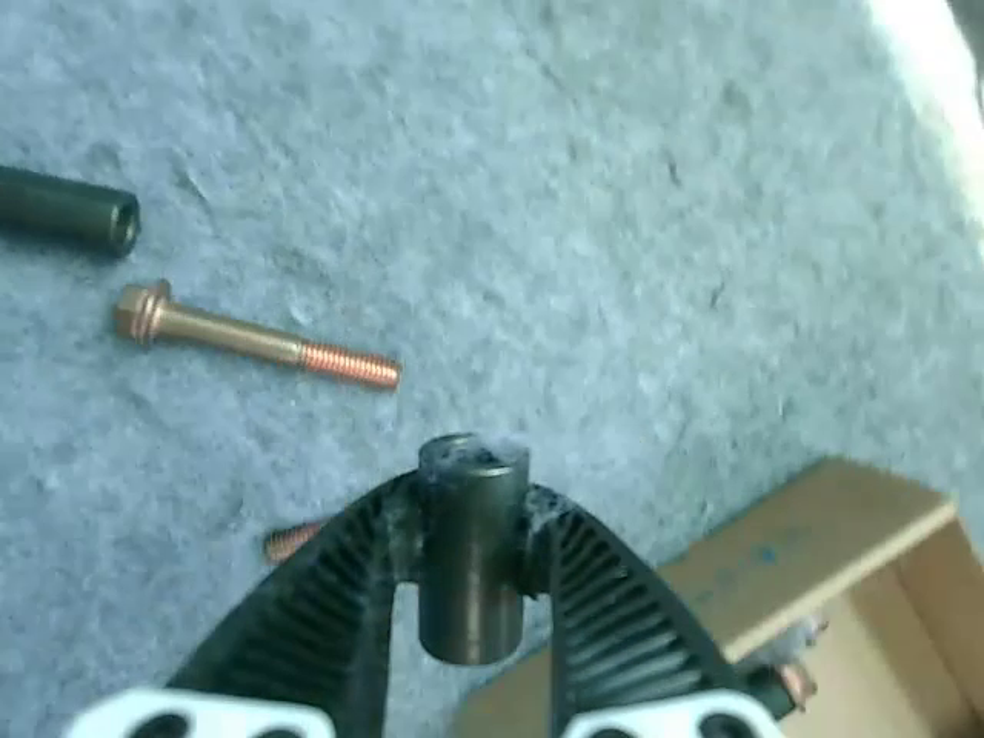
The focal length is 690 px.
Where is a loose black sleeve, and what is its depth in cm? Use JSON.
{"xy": [68, 208], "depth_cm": 17.0}
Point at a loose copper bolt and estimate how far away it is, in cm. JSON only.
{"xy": [252, 337], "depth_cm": 18.8}
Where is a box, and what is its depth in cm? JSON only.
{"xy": [800, 569], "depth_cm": 19.0}
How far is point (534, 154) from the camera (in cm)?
20.4
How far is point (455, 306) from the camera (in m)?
0.205
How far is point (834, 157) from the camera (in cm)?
22.2
